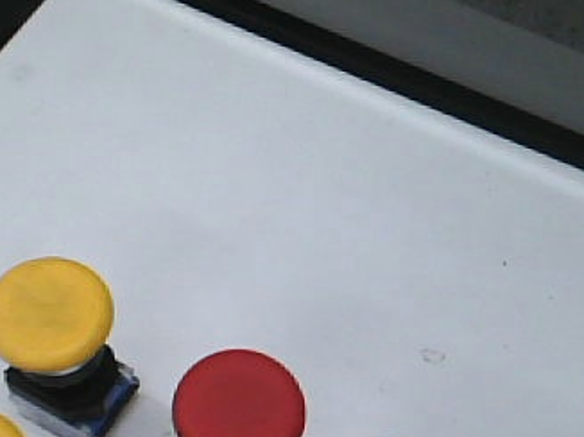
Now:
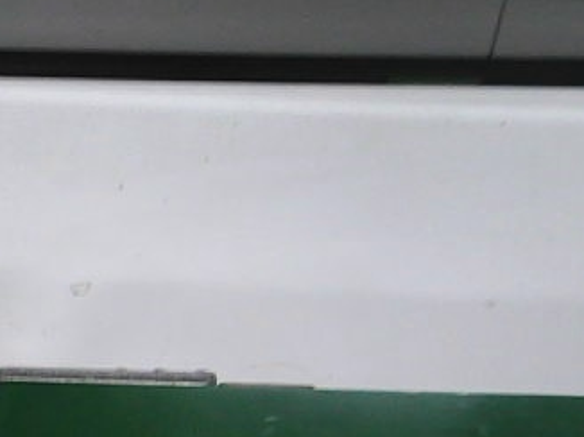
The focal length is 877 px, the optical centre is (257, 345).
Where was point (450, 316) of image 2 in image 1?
out of view
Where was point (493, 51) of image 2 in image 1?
out of view
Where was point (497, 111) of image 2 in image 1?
out of view
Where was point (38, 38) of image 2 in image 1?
[470, 70]
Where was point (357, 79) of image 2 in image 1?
out of view
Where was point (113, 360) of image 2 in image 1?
out of view
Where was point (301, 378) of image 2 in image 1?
out of view
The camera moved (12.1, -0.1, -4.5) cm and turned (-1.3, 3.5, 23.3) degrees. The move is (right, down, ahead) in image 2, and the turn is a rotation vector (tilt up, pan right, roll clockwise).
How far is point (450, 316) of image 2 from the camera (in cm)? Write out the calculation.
In image 1: out of view, so can't triangulate
Estimated depth ≈ 37.1 cm
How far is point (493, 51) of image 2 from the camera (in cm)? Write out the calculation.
In image 1: out of view, so can't triangulate
Estimated depth ≈ 41.6 cm
